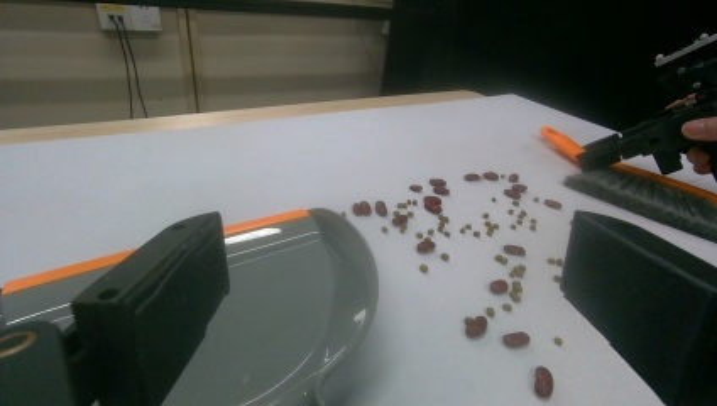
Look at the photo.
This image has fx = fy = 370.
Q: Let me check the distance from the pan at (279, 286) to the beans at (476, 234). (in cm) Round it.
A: 16cm.
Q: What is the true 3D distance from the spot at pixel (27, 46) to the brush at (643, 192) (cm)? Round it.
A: 144cm.
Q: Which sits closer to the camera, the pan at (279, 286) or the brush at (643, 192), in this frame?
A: The pan.
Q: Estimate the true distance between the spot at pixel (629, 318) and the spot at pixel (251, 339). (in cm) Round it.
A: 16cm.
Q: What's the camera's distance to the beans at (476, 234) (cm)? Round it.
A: 28cm.
